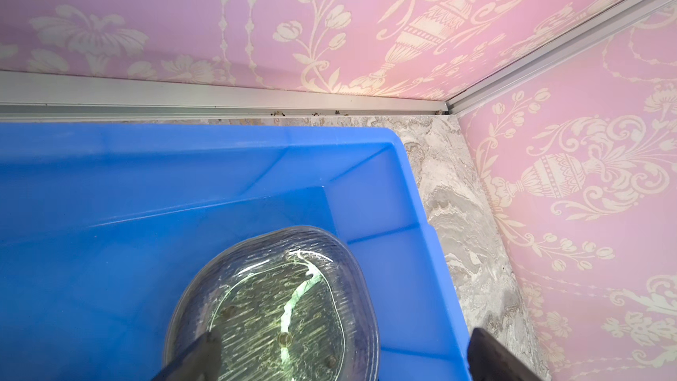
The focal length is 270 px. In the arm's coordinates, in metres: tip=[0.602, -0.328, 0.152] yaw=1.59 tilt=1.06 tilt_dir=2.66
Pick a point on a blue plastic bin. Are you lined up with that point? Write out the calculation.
Blue plastic bin: pixel (107, 209)
Going straight down, the gripper lands at: (230, 329)
Gap right in the image: about -0.080 m
Gap up in the image: about 0.057 m
Image right, in the arm's axes = (cos(yaw), sin(yaw)) = (cos(1.59), sin(1.59)) = (-0.019, 1.000)
Image up, in the arm's axes = (-sin(yaw), cos(yaw)) = (-1.000, -0.019)
Move = gap right * image right + gap up * image up = -0.080 * (-0.019, 1.000) + 0.057 * (-1.000, -0.019) = (-0.055, -0.081) m
Target = tip + move = (0.602, -0.328) + (-0.055, -0.081) = (0.547, -0.409) m
Distance to move = sqrt((-0.055)^2 + (-0.081)^2) = 0.098 m
Lined up (within 0.02 m)? 0.098 >= 0.02, so no
